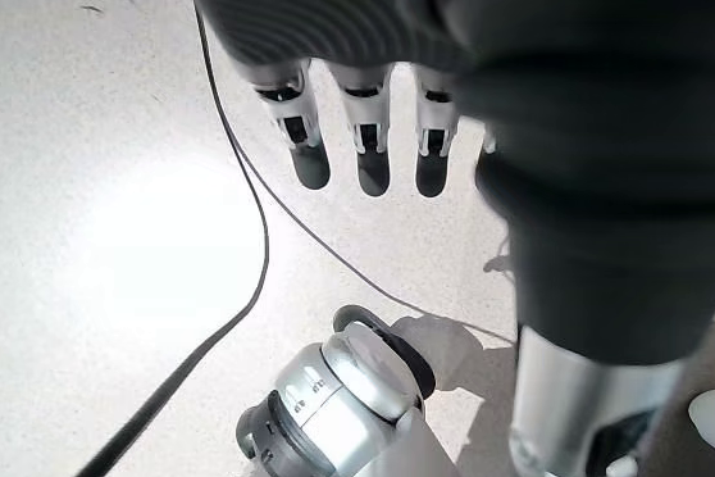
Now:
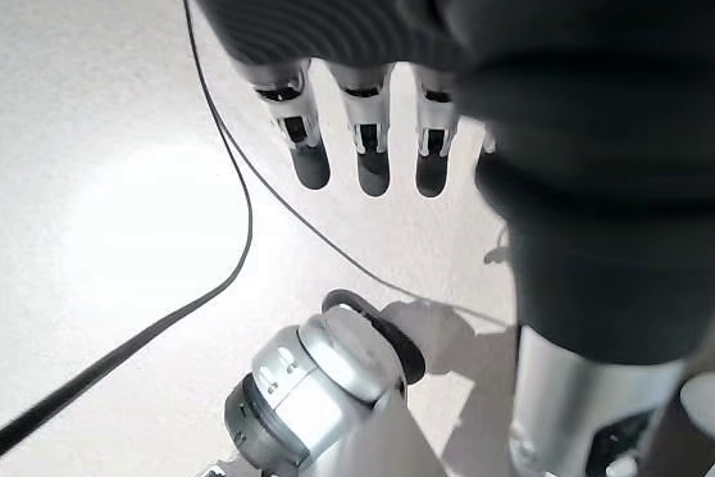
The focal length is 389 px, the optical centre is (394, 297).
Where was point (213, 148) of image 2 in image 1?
[229, 168]
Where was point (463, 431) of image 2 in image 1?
[472, 448]
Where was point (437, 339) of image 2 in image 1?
[446, 354]
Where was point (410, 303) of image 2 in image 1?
[420, 318]
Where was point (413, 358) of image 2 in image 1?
[423, 374]
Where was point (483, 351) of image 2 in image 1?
[491, 367]
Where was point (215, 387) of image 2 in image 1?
[227, 404]
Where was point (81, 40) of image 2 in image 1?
[100, 64]
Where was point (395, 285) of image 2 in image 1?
[404, 299]
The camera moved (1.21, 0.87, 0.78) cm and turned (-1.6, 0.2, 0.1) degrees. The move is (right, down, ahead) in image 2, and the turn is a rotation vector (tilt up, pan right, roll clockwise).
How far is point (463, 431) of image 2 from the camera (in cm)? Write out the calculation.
In image 1: (472, 448)
Lens distortion: small
With the camera's turn undone = (472, 448) rotated by (1.6, -0.2, -0.1) degrees = (470, 435)
Parallax in x = 470 - 463 = 7 px, too small to triangulate
Estimated depth ≈ 60.1 cm
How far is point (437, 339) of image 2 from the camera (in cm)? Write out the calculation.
In image 1: (446, 354)
Lens distortion: small
With the camera's turn undone = (446, 354) rotated by (1.6, -0.2, -0.1) degrees = (445, 343)
Parallax in x = 445 - 437 = 8 px, too small to triangulate
Estimated depth ≈ 59.8 cm
